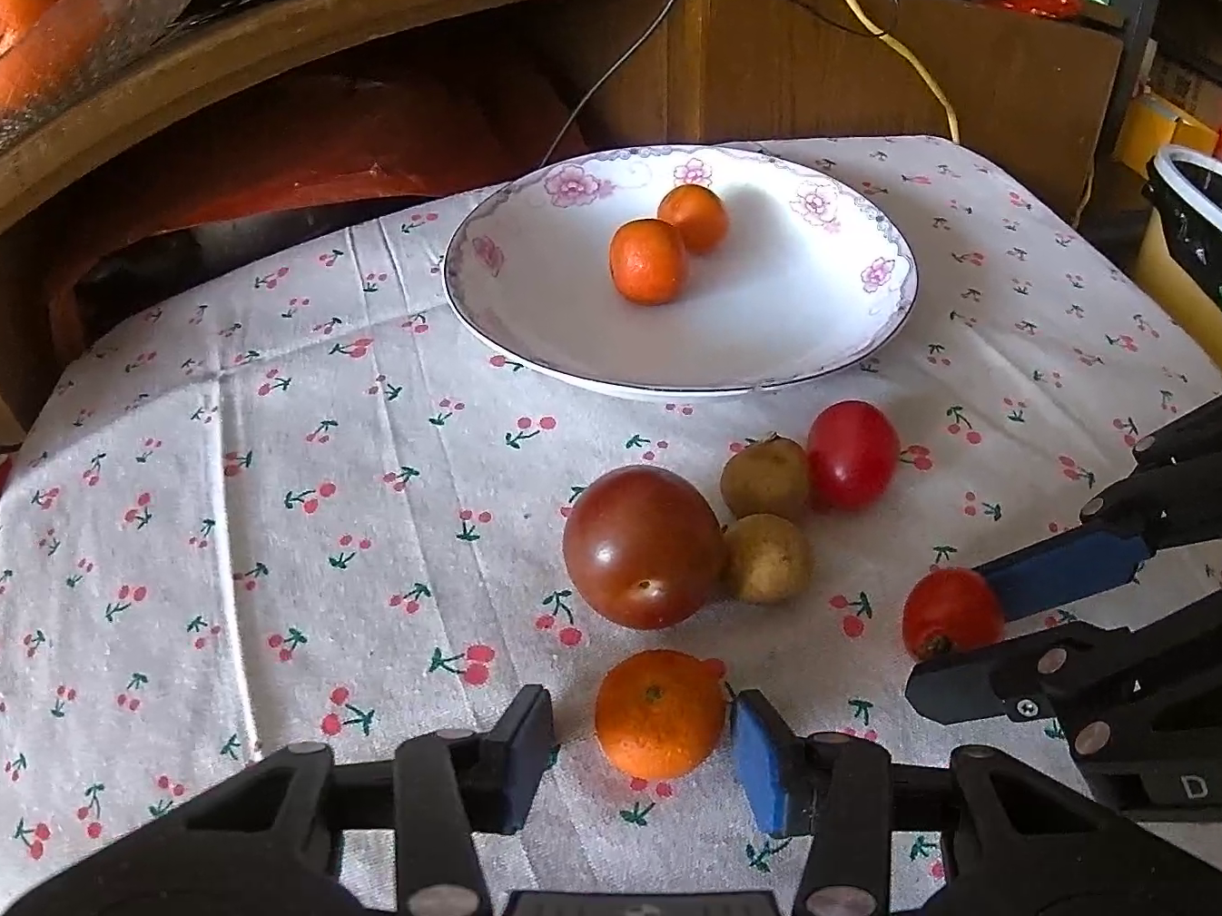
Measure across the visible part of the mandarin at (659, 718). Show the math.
Physical size ≈ 3.1 cm
Endpoints: (658, 782), (662, 649)
Size in pixels = √((662 − 658)² + (782 − 649)²) = 133 px
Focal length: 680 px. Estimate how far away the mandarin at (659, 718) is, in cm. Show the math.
Distance from the camera = focal length × physical size / size in pixels = 680 × 3.1 / 133 = 15.8 cm
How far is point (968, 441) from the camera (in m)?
0.223
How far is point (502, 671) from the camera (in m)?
0.177
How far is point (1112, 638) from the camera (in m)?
0.107
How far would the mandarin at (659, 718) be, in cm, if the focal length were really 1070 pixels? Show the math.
Distance from the camera = focal length × physical size / size in pixels = 1070 × 3.1 / 133 = 24.9 cm
